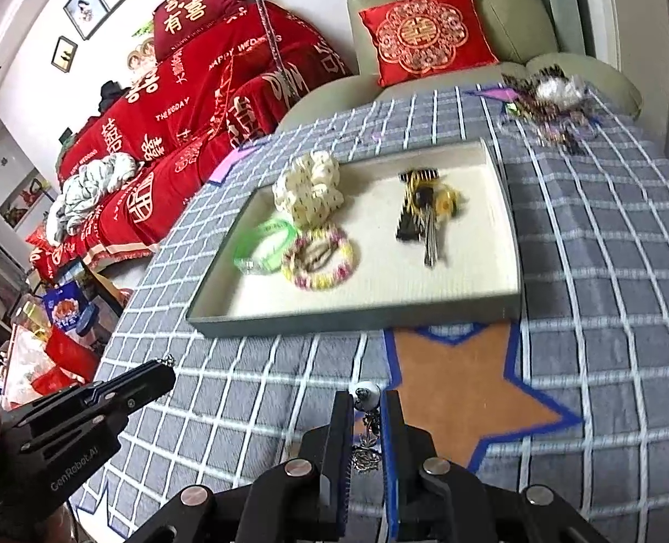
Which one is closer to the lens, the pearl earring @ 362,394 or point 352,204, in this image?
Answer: The pearl earring @ 362,394.
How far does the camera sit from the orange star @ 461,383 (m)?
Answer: 0.194 m.
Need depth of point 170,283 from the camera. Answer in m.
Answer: 0.437 m.
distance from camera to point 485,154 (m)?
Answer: 0.317 m.
